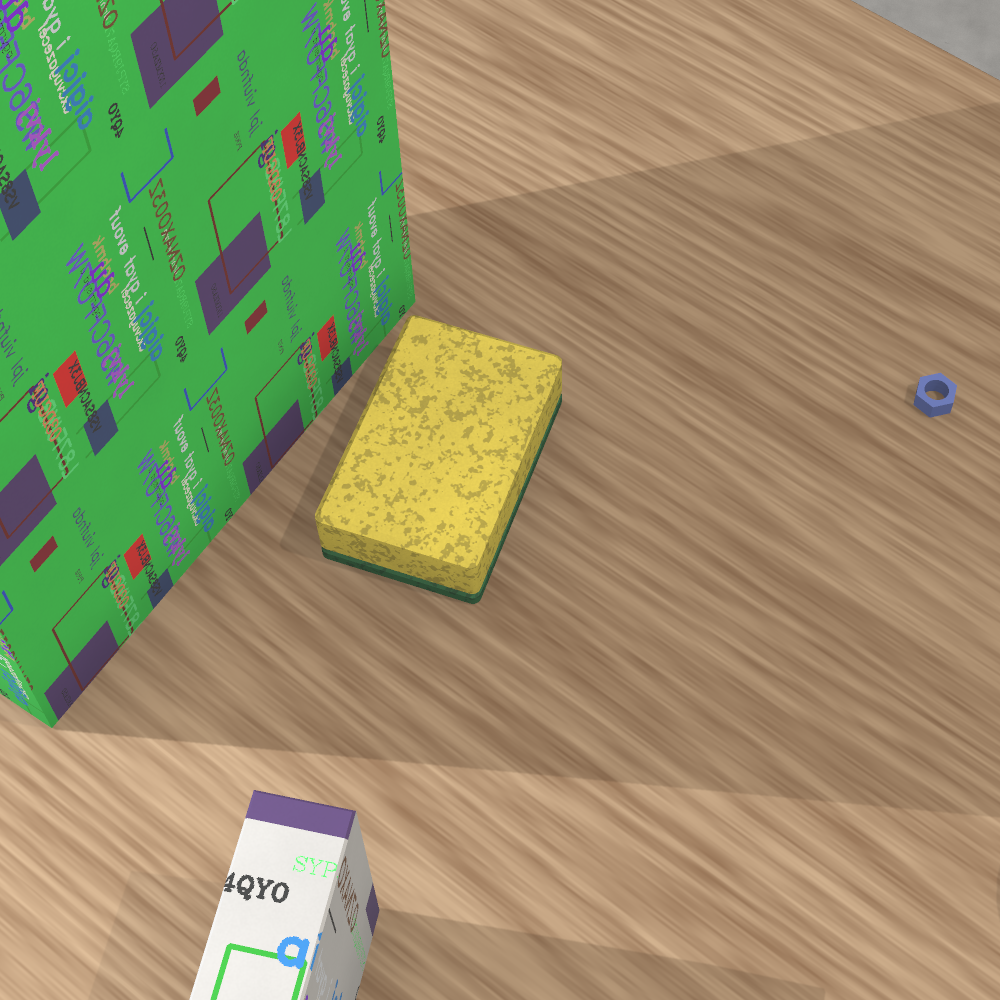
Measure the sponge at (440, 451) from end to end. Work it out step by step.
True span ≈ 8.9 cm
Edge pixels: (389, 577), (488, 336)
Span in the image = √((488 - 389)² + (577 - 336)²) = 261 px
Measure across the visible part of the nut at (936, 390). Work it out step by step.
True span ≈ 1.6 cm
Edge pixels: (930, 417), (940, 373)
Span in the image = √((940 - 930)² + (417 - 373)²) = 45 px
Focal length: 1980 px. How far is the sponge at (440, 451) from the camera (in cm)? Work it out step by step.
Distance = focal length · true span / span in the image = 1980 · 8.9 / 261 = 67.5 cm
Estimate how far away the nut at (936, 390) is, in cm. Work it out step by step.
Distance = focal length · true span / span in the image = 1980 · 1.6 / 45 = 70.4 cm
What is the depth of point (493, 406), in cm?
65.4
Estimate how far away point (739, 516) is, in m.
0.662
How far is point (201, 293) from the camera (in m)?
0.573
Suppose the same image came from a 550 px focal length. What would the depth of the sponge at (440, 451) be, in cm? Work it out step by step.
Distance = focal length · true span / span in the image = 550 · 8.9 / 261 = 18.8 cm
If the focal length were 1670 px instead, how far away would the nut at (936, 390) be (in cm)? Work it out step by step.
Distance = focal length · true span / span in the image = 1670 · 1.6 / 45 = 59.4 cm
